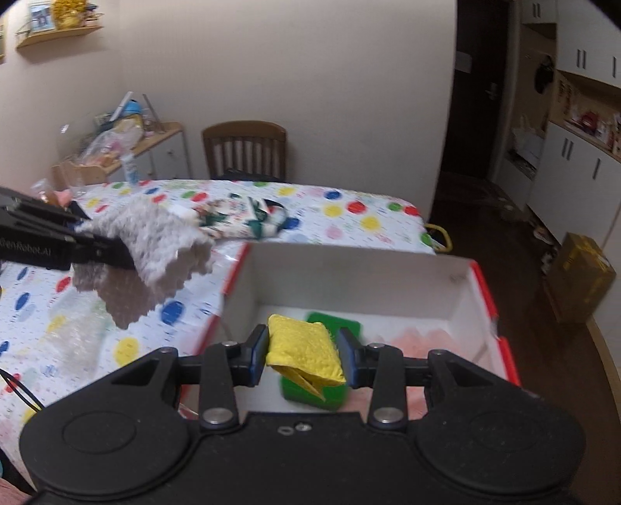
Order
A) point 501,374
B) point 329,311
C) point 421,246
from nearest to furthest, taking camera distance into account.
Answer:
point 501,374 → point 329,311 → point 421,246

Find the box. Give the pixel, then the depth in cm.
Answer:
(348, 267), 34.3 cm

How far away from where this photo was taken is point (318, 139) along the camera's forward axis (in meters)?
1.267

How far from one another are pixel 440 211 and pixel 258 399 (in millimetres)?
2241

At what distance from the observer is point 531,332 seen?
1180 mm

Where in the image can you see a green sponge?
(337, 323)

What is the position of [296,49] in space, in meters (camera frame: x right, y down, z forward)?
(-0.035, -0.936, 1.001)

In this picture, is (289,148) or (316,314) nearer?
(316,314)

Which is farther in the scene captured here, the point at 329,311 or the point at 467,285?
the point at 329,311

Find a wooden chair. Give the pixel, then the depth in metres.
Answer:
(245,154), 1.347 metres

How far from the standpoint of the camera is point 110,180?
86.1 centimetres

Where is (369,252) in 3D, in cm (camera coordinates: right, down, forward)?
(7.5, -1.5, 32.8)

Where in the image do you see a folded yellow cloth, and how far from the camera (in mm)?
(304, 350), 127 mm

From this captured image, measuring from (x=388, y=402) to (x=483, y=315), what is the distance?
26.4 centimetres

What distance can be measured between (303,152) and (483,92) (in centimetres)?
226.6

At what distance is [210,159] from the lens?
4.461 feet

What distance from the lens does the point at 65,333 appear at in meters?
0.342

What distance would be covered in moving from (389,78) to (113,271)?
128.4 cm

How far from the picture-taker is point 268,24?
930mm

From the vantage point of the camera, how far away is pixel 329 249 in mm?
333

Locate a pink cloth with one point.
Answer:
[430,340]

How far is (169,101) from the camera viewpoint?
1.198 m
